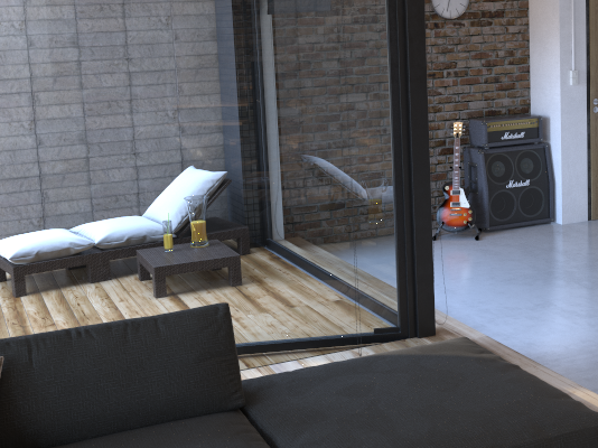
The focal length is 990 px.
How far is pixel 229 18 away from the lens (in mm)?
4763

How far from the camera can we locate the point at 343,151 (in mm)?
4920

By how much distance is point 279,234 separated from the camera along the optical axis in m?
4.99

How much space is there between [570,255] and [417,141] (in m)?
2.93

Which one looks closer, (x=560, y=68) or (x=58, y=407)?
(x=58, y=407)

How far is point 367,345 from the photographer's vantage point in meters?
5.14

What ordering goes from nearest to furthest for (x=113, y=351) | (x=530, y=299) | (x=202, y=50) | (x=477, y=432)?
(x=477, y=432), (x=113, y=351), (x=202, y=50), (x=530, y=299)

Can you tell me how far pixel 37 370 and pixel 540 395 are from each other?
160cm

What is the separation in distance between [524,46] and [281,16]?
432 cm

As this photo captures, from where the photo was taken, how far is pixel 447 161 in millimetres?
8458

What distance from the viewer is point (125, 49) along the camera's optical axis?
4771 mm

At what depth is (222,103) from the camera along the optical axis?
15.9ft

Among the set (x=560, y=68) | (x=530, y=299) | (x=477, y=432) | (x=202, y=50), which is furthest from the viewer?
(x=560, y=68)

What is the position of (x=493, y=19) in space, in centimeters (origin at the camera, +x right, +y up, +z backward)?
(167, 176, -837)

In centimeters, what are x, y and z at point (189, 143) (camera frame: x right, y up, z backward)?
(-52, 39, -487)

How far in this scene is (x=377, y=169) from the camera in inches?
195

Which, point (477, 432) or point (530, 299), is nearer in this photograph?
point (477, 432)

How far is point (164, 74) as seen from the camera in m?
4.80

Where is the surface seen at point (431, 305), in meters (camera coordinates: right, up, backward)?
(0.68, -0.42, -5.07)

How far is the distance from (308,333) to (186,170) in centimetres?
103

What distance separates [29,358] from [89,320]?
1.84 m

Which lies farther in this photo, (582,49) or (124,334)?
(582,49)

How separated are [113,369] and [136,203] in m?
1.77
